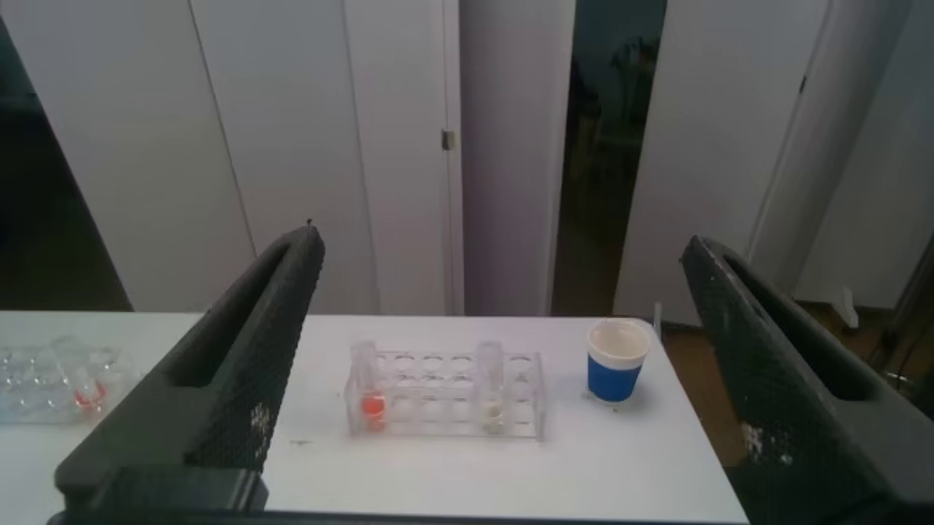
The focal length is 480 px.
**Question:** For a two-finger grasp, how wide is the cup? I need it in inches.
**Answer:** 2.5 inches, roughly.

**Question:** How long would the cup be if I held it up to a ruler? I need it in inches.
**Answer:** I'd put the cup at 4.0 inches.

**Question:** How far is the cup from me, looking through this camera? I need it in inches.
**Answer:** 23.9 inches, roughly.

